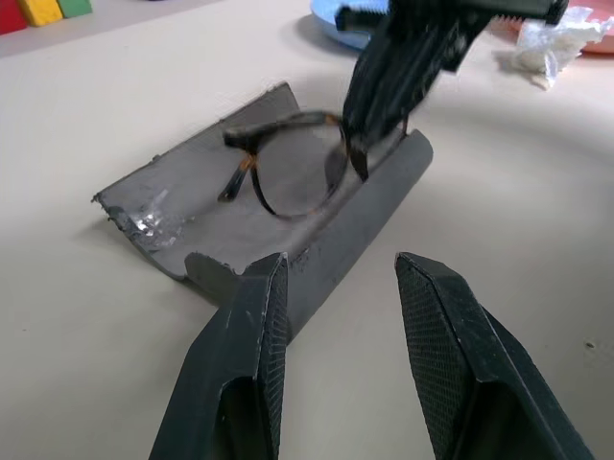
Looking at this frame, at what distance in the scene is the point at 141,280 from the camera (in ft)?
0.568

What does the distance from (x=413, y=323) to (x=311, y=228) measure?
0.121 meters

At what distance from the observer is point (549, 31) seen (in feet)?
1.146

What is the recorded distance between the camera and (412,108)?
0.164 metres

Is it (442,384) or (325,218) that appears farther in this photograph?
(325,218)

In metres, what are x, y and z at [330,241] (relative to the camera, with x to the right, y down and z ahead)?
(0.010, 0.004, 0.173)

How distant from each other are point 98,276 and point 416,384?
0.493ft

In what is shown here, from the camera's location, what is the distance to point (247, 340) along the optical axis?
66 mm

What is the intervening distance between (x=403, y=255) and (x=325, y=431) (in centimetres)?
6.2

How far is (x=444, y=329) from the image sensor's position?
6.9 centimetres

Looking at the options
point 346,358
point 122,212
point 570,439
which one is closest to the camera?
point 570,439

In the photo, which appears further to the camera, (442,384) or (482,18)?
(482,18)

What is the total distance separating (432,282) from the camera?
8.0 centimetres

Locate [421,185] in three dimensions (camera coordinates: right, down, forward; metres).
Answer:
(0.068, -0.028, 0.228)

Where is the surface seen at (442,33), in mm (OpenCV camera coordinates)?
(58, -85, 162)

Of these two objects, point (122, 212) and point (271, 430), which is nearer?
point (271, 430)

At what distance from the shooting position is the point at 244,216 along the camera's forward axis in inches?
8.23

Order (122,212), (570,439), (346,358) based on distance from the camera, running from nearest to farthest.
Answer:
(570,439), (346,358), (122,212)

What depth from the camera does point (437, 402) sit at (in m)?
0.072

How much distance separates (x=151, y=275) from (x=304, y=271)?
0.073 metres

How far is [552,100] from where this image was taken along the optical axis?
1.059 ft

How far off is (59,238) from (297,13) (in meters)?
0.416

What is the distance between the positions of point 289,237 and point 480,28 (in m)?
0.131
